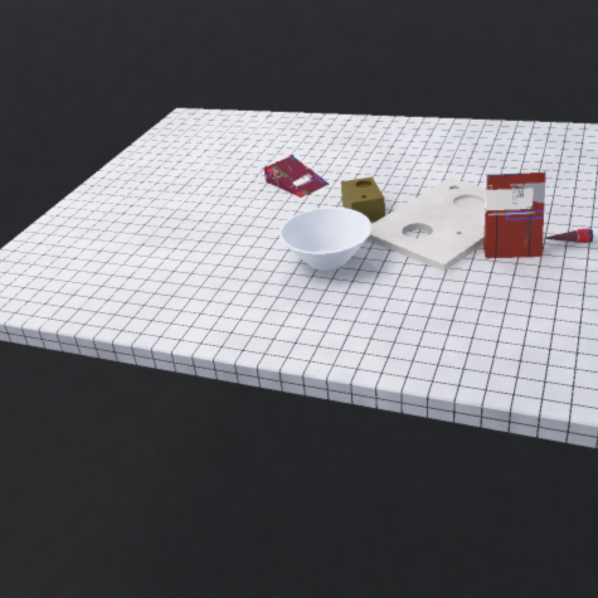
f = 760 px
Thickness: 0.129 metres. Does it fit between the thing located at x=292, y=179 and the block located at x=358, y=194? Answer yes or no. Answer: No
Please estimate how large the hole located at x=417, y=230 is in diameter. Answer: Approximately 0.039 metres
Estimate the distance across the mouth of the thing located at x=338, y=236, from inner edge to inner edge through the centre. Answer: Approximately 0.107 metres
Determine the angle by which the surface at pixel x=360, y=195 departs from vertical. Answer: Approximately 87 degrees
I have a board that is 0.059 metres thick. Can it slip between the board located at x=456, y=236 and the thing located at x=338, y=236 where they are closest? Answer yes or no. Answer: No
